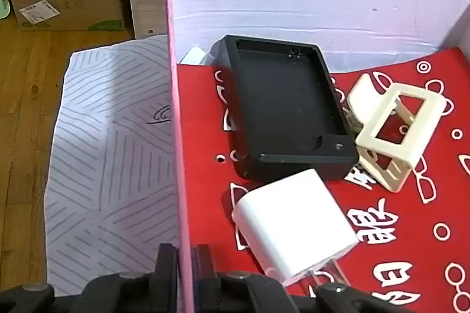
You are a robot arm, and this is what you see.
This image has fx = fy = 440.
Determine whether the black tray located at (283, 106) or the white charger block located at (295, 227) is closer to the camera. Answer in a sentence. Answer: In the comparison between the black tray located at (283, 106) and the white charger block located at (295, 227), the closer to the camera is the white charger block.
Is the width of the white charger block located at (295, 227) above 0.08 m? Write 1 for yes and 0 for no. Answer: 0
Tell me the distance between the black tray located at (283, 106) and the white charger block located at (295, 227). Answer in a sentence. Answer: distance from the black tray located at (283, 106) to the white charger block located at (295, 227) is roughly 0.072 m
